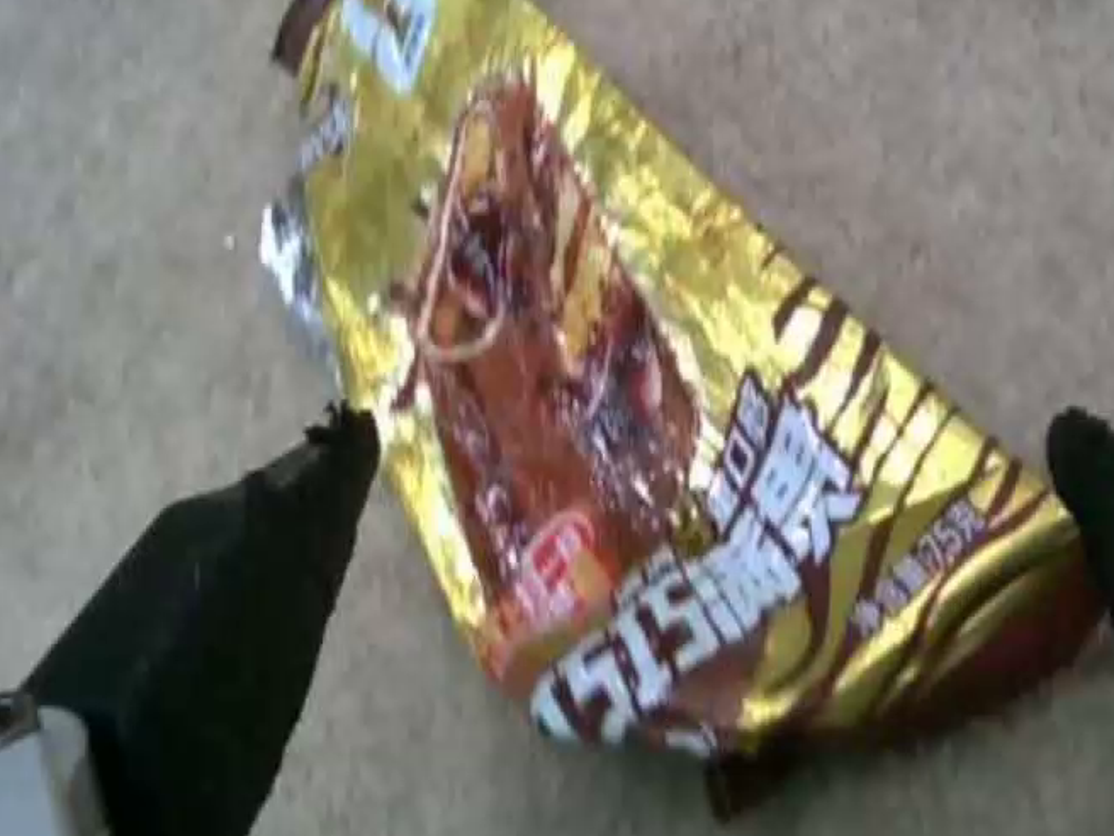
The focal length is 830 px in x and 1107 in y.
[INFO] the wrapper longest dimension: 17 cm
